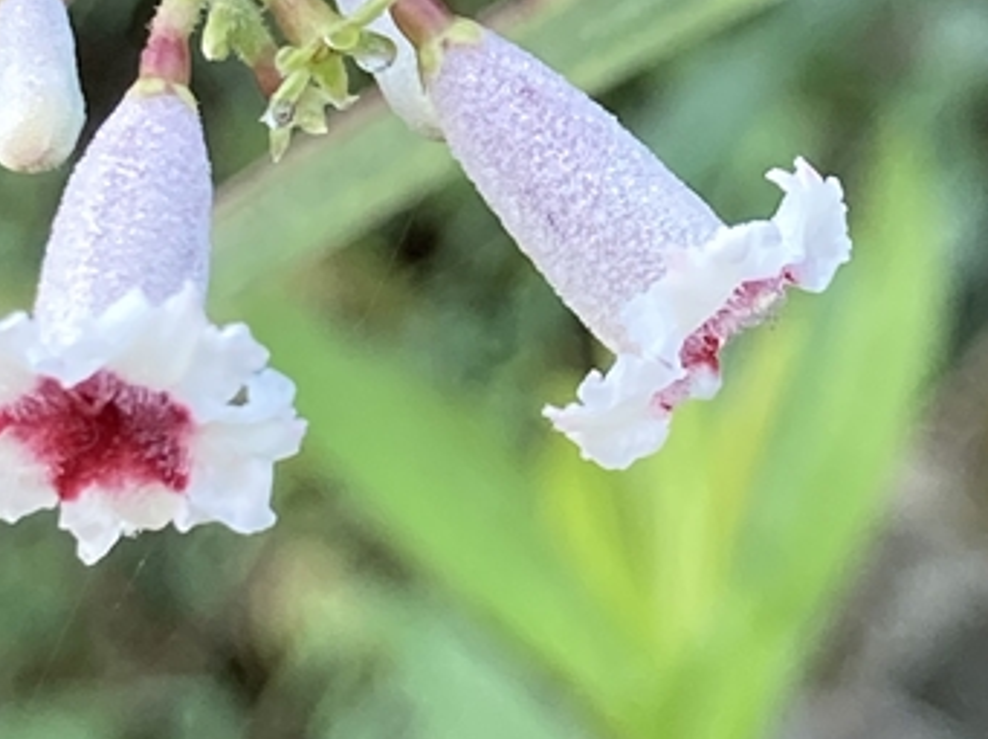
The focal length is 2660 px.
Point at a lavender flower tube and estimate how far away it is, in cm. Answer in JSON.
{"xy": [117, 357], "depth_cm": 6.3}
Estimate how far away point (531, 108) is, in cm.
7.0
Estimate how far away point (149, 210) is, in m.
0.066
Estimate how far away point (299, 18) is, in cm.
6.7
